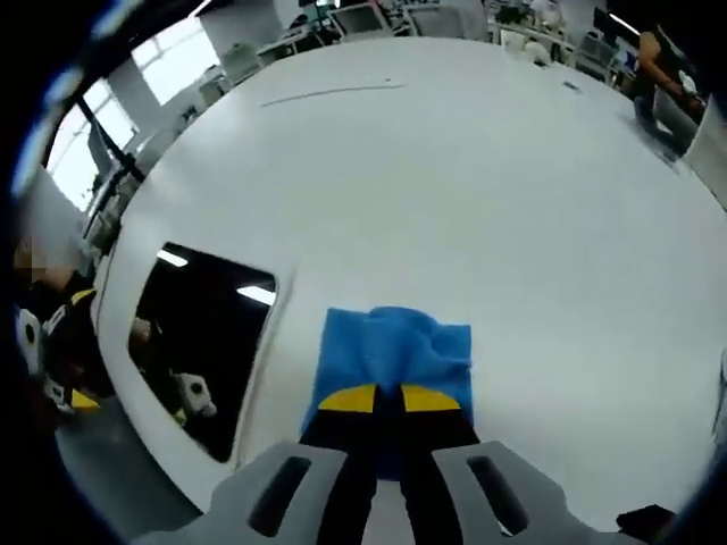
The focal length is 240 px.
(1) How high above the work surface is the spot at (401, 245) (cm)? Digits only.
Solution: 0.0
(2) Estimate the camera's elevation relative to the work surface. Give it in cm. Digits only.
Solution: 13.9
